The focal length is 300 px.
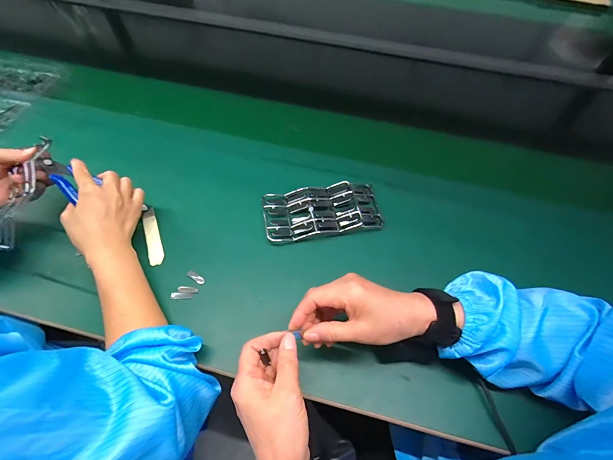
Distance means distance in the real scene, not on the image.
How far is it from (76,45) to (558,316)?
2.412 metres

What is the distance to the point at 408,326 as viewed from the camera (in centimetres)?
30.5

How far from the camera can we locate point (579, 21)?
1013mm

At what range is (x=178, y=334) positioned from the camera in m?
0.348

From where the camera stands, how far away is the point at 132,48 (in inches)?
57.56

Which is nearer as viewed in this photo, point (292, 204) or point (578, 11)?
point (292, 204)

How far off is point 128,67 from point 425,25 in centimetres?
146.4

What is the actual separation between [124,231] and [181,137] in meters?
0.253

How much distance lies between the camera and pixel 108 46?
5.852 feet

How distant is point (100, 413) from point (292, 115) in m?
0.630

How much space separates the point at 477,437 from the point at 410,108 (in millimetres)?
1114

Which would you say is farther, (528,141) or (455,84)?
(528,141)

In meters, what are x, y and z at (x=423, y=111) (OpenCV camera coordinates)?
(0.451, -0.454, 1.169)

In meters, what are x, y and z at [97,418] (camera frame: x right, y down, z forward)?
(-0.173, 0.156, 0.252)

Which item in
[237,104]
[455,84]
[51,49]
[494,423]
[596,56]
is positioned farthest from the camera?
[51,49]

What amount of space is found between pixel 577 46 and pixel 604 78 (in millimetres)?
656

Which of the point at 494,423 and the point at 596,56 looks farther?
the point at 596,56

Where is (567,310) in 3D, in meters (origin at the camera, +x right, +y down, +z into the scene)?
(0.284, 0.087, 0.330)

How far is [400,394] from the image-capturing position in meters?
0.365

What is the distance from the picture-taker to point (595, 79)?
0.710 metres

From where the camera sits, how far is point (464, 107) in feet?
3.444

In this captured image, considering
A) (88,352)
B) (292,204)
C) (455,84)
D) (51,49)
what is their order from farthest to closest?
1. (51,49)
2. (455,84)
3. (292,204)
4. (88,352)

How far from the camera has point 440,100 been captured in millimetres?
1043
